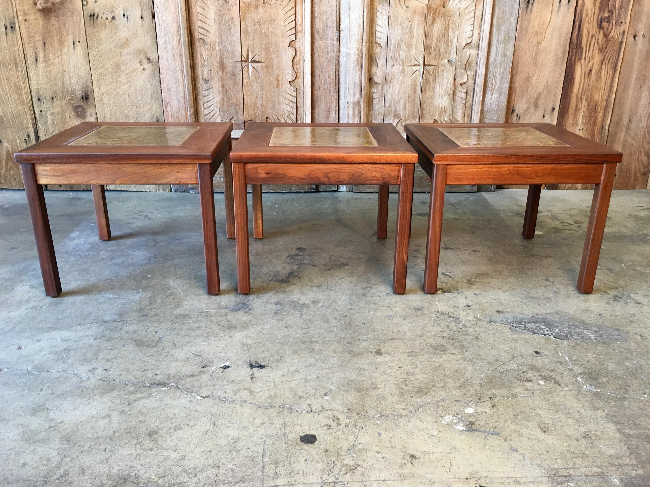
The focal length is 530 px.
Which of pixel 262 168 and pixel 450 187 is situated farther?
pixel 450 187

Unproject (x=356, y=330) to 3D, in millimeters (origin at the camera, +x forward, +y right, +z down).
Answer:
(1801, 107, 296)

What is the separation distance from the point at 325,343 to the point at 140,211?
5.42ft

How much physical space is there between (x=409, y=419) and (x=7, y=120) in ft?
9.48

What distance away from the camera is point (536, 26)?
2.96 meters

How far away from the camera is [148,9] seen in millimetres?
2887

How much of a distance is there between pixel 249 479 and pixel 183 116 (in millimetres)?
2319

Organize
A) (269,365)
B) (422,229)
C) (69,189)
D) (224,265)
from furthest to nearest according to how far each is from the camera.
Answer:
(69,189) > (422,229) > (224,265) > (269,365)

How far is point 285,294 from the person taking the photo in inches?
80.4

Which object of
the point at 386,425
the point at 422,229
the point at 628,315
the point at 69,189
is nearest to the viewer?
the point at 386,425

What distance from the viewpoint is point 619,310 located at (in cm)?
194

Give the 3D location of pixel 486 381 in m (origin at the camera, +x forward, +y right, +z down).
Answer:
(1.54, 0.47, 0.40)

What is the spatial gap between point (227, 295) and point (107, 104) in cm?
167

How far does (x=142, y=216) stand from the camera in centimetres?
286

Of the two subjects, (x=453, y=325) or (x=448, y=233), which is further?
(x=448, y=233)

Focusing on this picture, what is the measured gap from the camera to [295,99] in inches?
119

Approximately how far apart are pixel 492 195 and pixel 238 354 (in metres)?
2.17

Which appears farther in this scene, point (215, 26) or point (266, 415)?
point (215, 26)

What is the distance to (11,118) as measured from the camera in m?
3.06

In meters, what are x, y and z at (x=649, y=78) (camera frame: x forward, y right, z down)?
(3.08, 1.88, -0.96)

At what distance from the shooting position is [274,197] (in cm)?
320

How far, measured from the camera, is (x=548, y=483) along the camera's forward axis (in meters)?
1.19

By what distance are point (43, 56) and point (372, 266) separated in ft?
7.20
